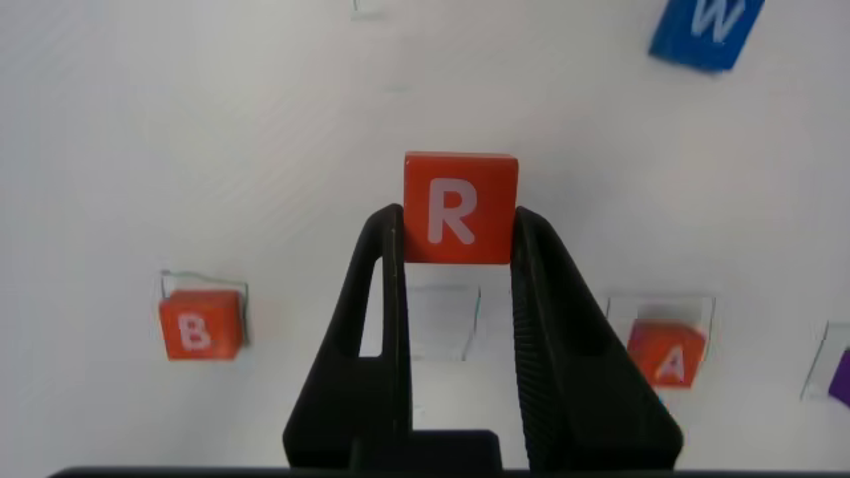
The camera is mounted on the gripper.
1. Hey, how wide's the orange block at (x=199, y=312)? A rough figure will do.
0.03 m.
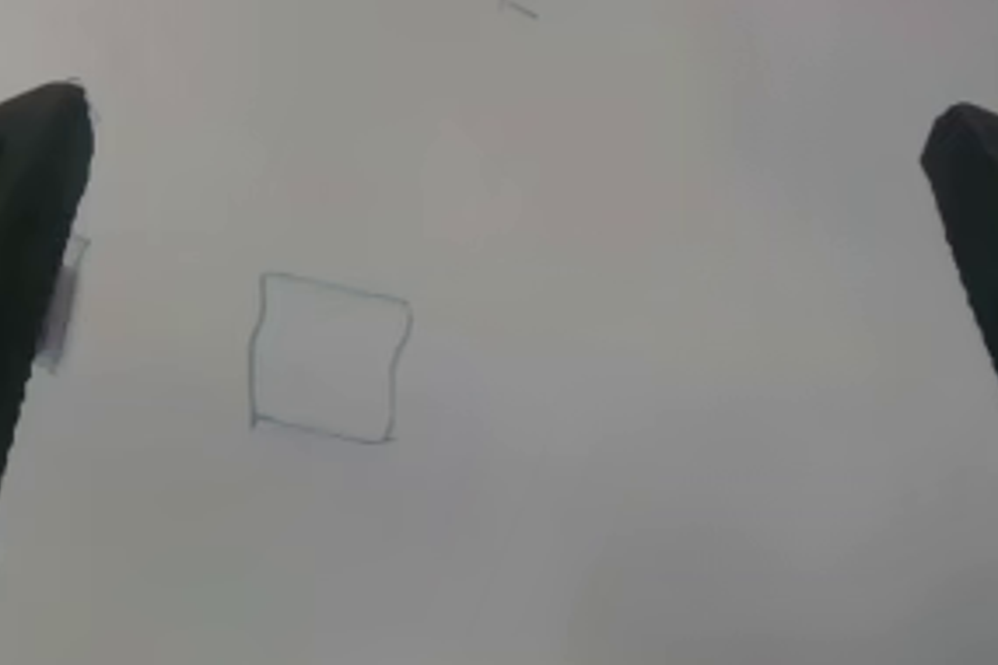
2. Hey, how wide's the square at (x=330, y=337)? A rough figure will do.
0.05 m.
